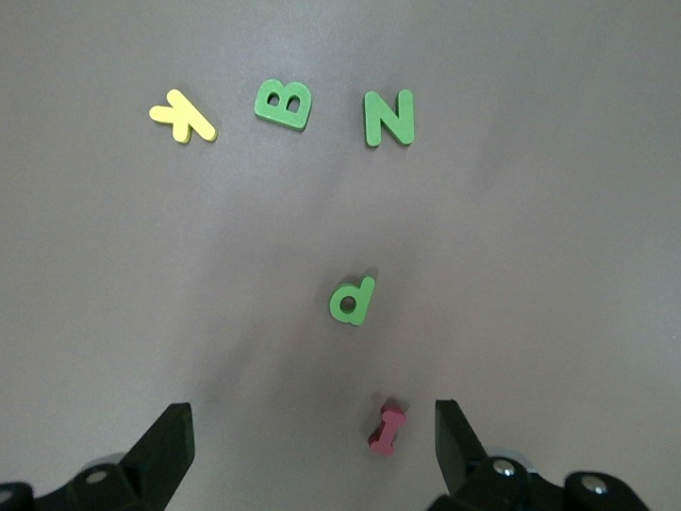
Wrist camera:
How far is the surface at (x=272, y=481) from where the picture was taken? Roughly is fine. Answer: approximately 28 centimeters
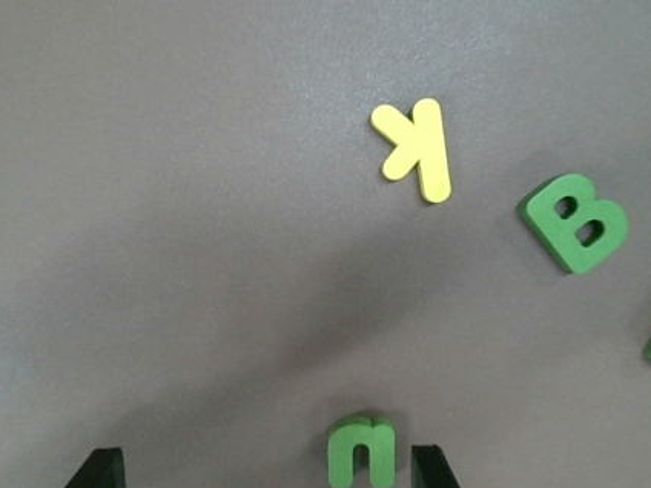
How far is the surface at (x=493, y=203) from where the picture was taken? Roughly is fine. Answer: approximately 20 centimeters
